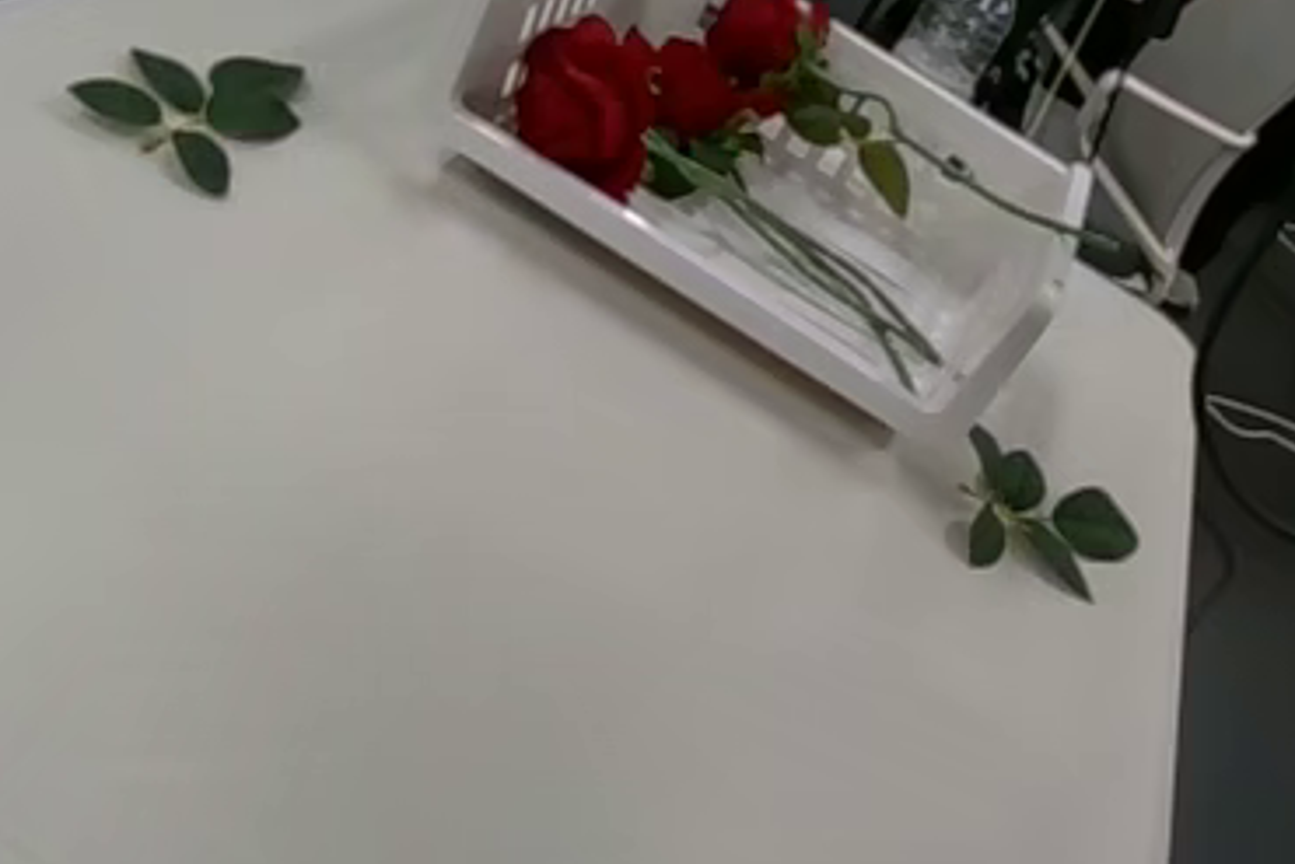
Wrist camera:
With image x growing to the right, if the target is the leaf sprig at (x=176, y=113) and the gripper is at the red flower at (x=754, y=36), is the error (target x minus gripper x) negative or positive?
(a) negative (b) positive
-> a
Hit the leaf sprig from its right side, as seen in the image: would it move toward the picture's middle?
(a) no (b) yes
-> a
